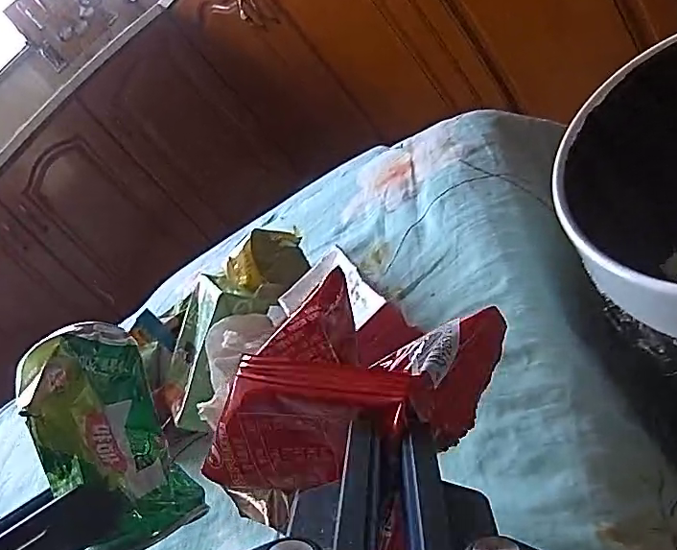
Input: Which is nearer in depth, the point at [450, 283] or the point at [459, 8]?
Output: The point at [450, 283]
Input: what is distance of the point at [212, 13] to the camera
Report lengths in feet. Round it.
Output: 4 ft
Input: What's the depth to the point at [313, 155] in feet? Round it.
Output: 5 ft
